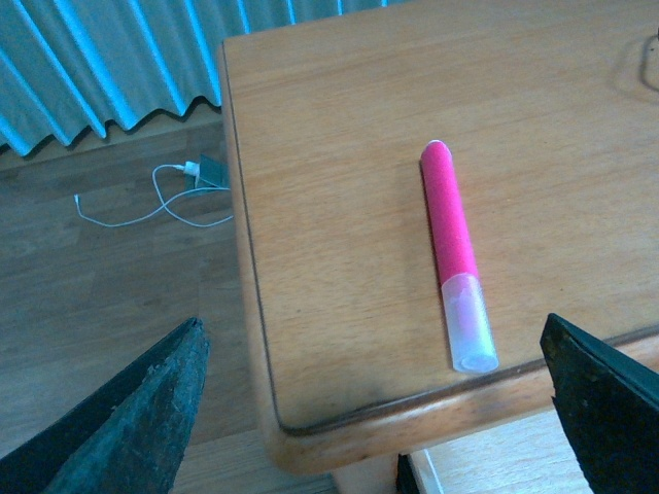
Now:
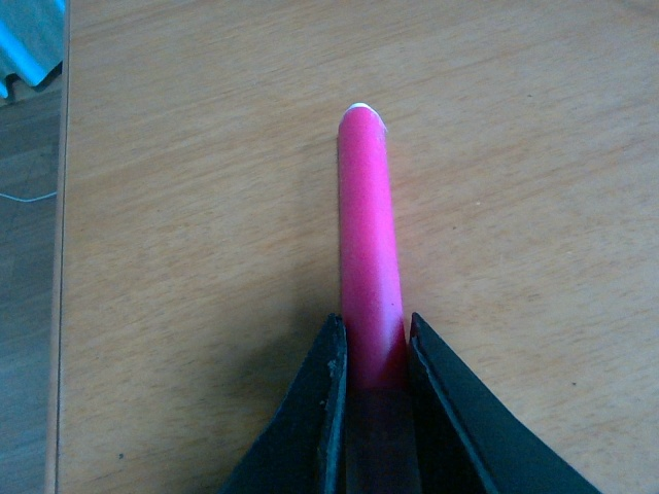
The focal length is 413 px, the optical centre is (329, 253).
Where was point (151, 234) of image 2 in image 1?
[303, 206]
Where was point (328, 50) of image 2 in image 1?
[410, 109]
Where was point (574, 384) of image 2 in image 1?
[561, 290]
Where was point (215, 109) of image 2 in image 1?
[337, 140]
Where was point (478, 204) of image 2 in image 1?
[508, 200]
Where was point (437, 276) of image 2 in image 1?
[482, 235]
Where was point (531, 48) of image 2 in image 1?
[548, 114]
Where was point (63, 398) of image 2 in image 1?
[259, 284]
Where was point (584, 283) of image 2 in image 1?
[572, 243]
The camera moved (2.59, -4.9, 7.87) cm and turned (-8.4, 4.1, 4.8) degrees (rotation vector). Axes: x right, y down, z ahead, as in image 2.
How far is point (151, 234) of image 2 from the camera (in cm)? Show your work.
In image 1: (303, 206)
Lens distortion: small
With the camera's turn undone = (303, 206) rotated by (8.4, -4.1, -4.8) degrees = (265, 146)
Disparity in x = 265 - 151 = 114 px
Pixels from centre = 265 - 329 = -64 px
Depth = (focal length · move right - pixels from centre · move ahead) / disparity = (413 · 2.59 - (-64) · 7.87) / 114 = (1069.67 - (-503.68)) / 114 = 1573.35 / 114 = 13.8 cm
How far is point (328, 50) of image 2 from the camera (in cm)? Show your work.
In image 1: (410, 109)
Lens distortion: small
With the camera's turn undone = (410, 109) rotated by (8.4, -4.1, -4.8) degrees = (368, 33)
Disparity in x = 368 - 328 = 40 px
Pixels from centre = 368 - 329 = 39 px
Depth = (focal length · move right - pixels from centre · move ahead) / disparity = (413 · 2.59 - 39 · 7.87) / 40 = (1069.67 - 306.93) / 40 = 762.74 / 40 = 19.1 cm
